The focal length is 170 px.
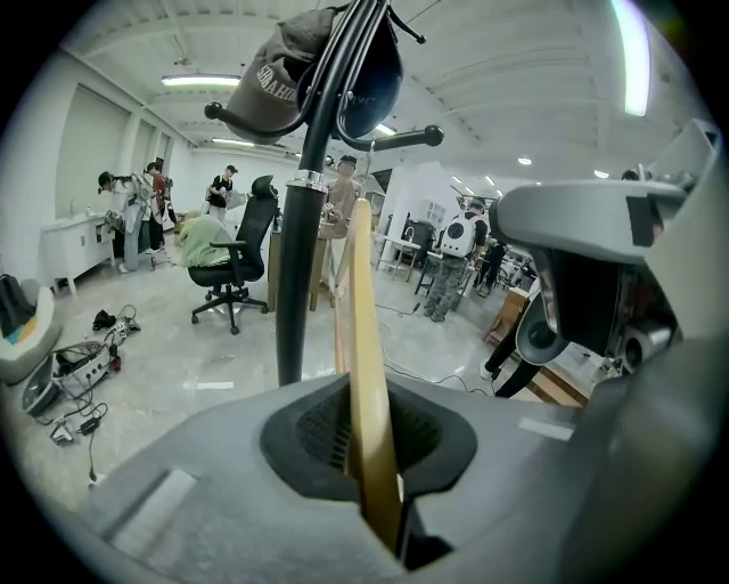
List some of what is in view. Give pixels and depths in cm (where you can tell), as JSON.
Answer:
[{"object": "stand pole", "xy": [300, 273], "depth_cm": 22.9}, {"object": "grey cap", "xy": [269, 87]}]

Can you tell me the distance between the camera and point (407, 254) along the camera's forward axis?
153.44 inches

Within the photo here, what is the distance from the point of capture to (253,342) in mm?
1177

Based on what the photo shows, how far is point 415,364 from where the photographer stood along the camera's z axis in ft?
4.696

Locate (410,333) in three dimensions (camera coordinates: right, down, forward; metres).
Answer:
(0.515, 0.485, 1.888)

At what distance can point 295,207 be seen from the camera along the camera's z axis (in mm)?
193

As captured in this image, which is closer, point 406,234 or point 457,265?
point 457,265

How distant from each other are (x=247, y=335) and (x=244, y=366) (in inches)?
12.88

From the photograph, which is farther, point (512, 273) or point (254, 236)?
point (512, 273)

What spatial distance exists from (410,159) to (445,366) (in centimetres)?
454.3

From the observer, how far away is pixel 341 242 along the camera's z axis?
200.1cm

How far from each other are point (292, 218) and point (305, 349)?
1.275 m

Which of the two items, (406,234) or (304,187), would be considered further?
(406,234)

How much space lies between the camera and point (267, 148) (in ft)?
12.725

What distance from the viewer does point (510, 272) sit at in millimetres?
3057

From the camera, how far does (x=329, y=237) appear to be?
1970mm

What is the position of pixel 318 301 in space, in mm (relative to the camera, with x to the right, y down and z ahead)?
(-561, 129, 2018)

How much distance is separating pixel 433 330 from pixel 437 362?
617 mm
